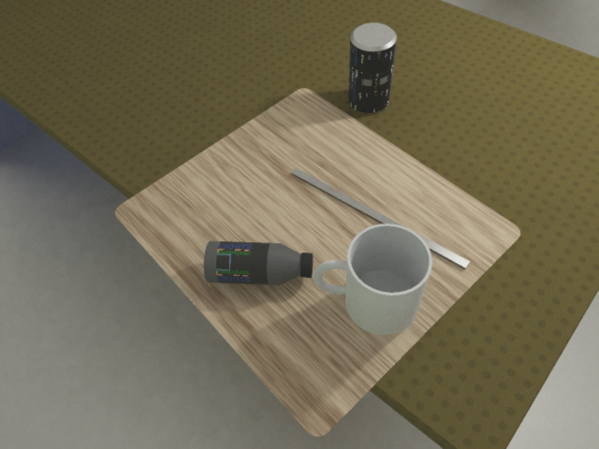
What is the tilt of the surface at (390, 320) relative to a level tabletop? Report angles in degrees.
90°.
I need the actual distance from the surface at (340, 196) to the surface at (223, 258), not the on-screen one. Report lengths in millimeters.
194mm.
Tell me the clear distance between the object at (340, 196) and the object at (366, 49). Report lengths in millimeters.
153mm.
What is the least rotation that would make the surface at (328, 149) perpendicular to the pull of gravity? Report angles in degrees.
0°.
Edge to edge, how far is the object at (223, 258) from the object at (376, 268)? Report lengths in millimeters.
17mm.
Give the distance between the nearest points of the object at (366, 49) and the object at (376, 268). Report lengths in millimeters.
283mm.
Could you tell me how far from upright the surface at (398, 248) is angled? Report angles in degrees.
0°.
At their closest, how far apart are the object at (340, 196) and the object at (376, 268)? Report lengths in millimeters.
53mm.
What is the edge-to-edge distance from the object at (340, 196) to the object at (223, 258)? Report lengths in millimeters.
106mm.
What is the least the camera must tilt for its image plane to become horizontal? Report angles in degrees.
36°.
